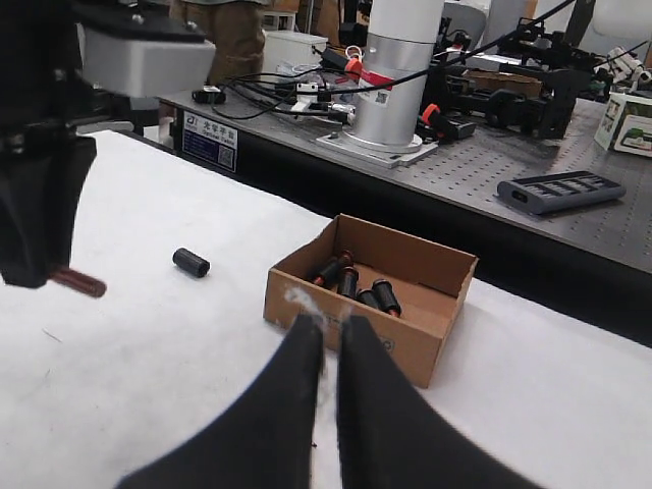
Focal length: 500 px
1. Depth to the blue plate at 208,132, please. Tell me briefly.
Depth: 0.786 m.
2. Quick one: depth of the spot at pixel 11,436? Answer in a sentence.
I'd estimate 0.294 m.
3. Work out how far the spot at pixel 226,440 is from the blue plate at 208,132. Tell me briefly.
Somewhere around 0.760 m.
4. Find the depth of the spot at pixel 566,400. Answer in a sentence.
It's 0.389 m away.
